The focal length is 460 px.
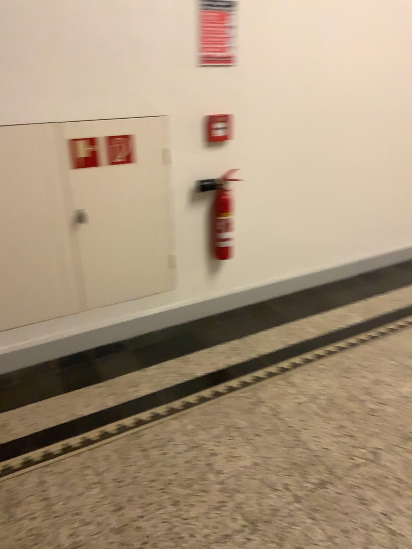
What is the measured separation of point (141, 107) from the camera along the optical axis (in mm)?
2213

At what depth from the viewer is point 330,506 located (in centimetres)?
163

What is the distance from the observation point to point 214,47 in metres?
2.25

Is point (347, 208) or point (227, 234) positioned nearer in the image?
point (227, 234)

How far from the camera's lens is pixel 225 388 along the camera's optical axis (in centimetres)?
225

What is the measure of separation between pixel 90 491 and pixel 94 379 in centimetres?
68

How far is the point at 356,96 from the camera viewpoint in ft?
8.83

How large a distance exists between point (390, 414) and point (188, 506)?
1005 mm

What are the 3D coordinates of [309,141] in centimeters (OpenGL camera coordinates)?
(61, 74, -268)

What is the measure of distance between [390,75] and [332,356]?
170 cm

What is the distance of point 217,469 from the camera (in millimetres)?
1781

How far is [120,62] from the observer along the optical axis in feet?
6.88

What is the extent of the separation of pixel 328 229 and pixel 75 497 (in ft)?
6.99

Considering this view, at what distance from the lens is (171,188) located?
7.98 feet

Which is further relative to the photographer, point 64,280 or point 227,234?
point 227,234

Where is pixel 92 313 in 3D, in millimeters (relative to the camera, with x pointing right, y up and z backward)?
(-617, -244, -2506)

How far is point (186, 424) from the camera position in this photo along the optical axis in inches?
79.3

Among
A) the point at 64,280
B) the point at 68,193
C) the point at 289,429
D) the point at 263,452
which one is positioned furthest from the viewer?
the point at 64,280

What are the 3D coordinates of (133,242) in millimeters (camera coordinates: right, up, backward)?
(-386, 140, -2453)

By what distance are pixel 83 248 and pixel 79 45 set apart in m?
0.94

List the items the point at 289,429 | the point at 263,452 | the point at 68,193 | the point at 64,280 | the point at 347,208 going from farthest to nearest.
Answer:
1. the point at 347,208
2. the point at 64,280
3. the point at 68,193
4. the point at 289,429
5. the point at 263,452

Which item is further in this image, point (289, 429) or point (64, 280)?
point (64, 280)

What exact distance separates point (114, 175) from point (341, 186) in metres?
1.45
